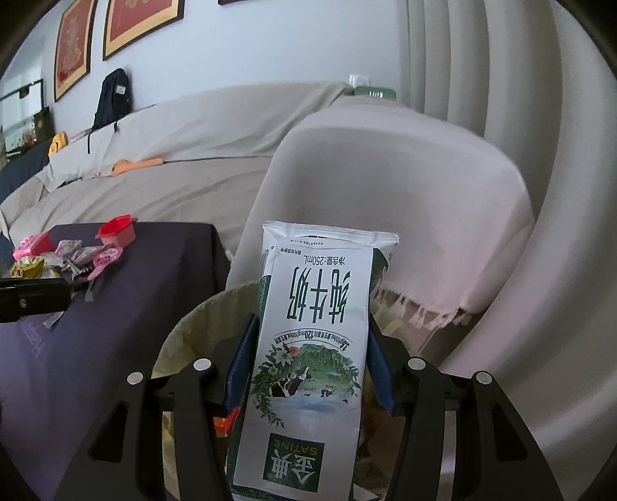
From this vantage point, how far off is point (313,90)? 0.654 meters, roughly.
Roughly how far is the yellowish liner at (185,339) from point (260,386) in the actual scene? Approximately 0.126 meters.
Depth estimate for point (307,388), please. About 0.089 meters.
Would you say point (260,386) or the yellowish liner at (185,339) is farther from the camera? My answer is the yellowish liner at (185,339).
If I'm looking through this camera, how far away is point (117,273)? Somewhere near 0.239 meters.
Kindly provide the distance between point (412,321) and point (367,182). Looks like 0.208 meters.
